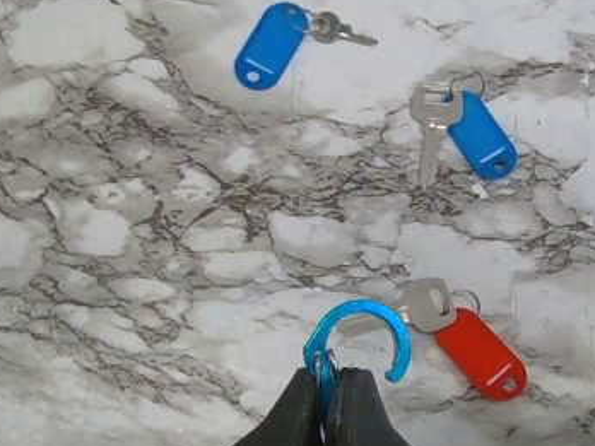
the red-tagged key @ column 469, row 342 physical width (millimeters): 21
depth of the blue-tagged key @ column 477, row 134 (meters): 0.319
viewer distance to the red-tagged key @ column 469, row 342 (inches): 11.6
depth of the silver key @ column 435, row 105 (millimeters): 322
